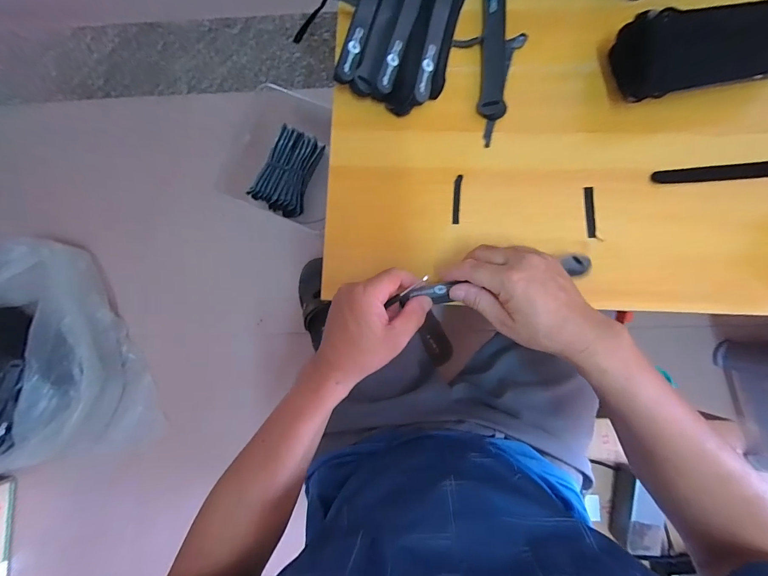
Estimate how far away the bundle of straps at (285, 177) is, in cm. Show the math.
Endpoints: (312, 136), (272, 211)
Real size ≈ 22.4 cm
Size in pixels = √((312 - 272)² + (211 - 136)²) = 85 px
Focal length ≈ 340 px
Distance from the camera = focal length × real size / size in pixels = 340 × 22.4 / 85 = 89.6 cm
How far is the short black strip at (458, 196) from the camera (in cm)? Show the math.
Endpoints: (458, 174), (454, 224)
Real size ≈ 6.0 cm
Size in pixels = √((458 - 454)² + (224 - 174)²) = 50 px
Distance from the camera = focal length × real size / size in pixels = 340 × 6.0 / 50 = 40.8 cm
